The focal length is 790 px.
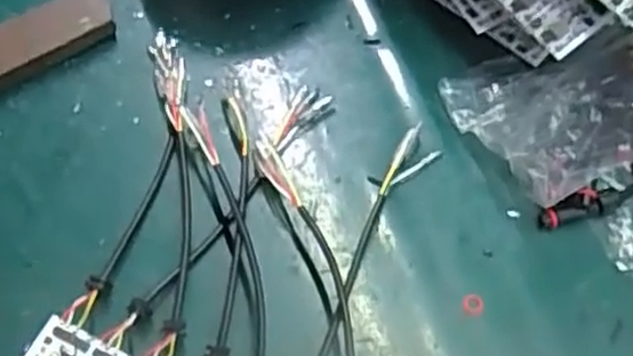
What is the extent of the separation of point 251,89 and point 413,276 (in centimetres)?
15.2

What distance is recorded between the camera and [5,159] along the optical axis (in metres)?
0.451

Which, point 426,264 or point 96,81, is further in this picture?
point 96,81

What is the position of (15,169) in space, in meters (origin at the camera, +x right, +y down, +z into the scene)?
(-0.175, -0.005, 0.447)

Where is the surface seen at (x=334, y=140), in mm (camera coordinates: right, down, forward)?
(10, -22, 471)

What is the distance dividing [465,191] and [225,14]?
19.3 cm

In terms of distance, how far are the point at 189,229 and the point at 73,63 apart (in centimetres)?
13.5

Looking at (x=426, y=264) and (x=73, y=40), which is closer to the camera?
(x=426, y=264)

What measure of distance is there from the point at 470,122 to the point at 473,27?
6.1 cm

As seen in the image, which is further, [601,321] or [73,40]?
[73,40]

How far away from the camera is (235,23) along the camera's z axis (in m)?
0.509

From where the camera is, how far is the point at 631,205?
0.456 m

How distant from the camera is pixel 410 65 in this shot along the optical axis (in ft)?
1.616

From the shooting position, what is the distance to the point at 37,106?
46.6 centimetres

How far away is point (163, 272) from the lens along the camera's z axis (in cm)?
41.9

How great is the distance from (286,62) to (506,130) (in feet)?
0.462

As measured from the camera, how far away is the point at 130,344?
1.310 ft

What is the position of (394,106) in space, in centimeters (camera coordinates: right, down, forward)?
(4.6, -4.3, 47.8)

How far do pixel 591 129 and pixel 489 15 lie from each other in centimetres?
10.0

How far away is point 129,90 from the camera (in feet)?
1.542

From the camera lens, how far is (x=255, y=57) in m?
0.496
